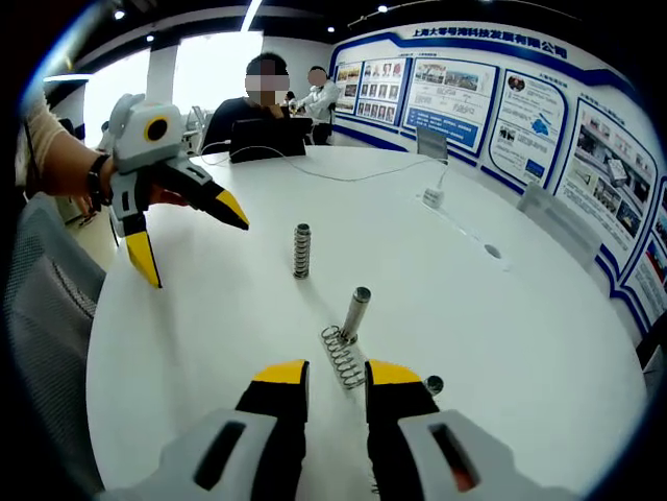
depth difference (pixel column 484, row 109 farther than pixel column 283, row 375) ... 50.2 inches.
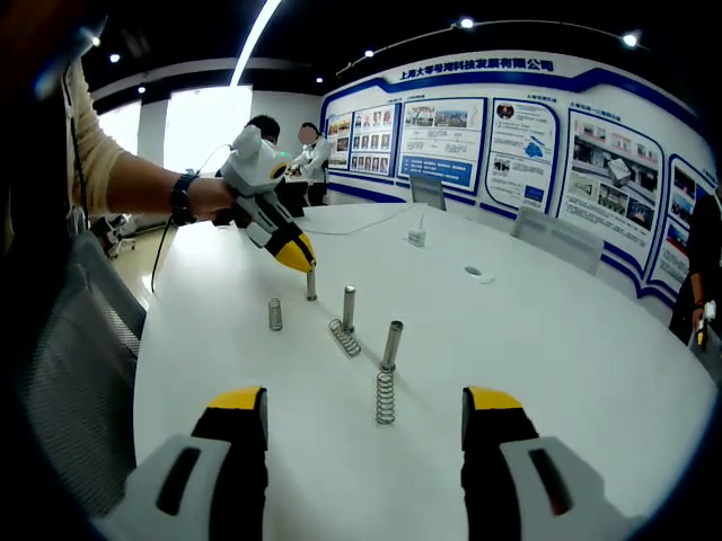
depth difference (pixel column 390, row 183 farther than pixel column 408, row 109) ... 24.4 inches.
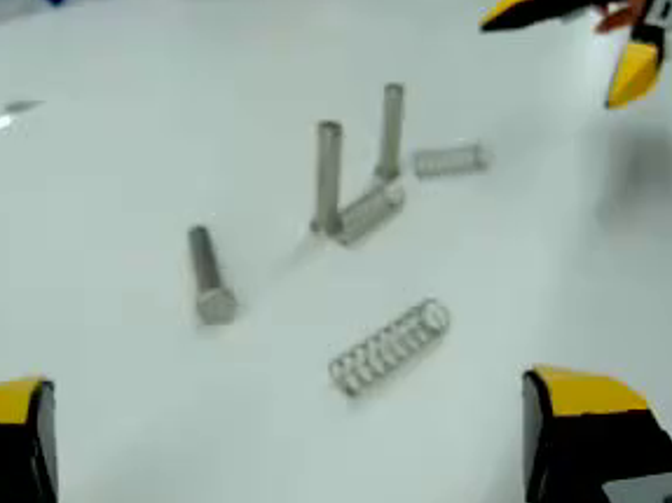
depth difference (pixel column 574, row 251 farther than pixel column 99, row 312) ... 2.0 inches.
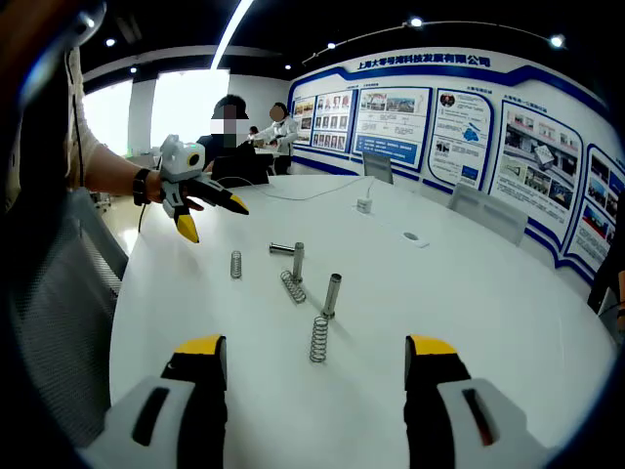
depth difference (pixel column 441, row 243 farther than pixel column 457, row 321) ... 9.3 inches.
